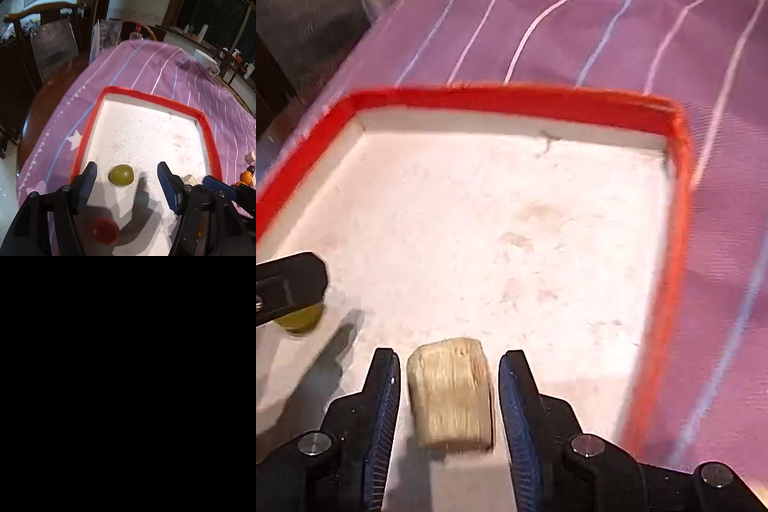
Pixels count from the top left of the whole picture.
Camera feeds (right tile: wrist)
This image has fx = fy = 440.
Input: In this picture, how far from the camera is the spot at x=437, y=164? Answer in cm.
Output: 22.7 cm
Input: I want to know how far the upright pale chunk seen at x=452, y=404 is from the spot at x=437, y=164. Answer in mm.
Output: 140 mm
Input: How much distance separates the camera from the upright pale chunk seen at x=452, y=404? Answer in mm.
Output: 124 mm
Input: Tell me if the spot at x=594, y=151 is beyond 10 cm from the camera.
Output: Yep
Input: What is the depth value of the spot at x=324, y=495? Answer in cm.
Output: 6.4 cm
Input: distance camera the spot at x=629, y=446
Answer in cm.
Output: 10.5 cm
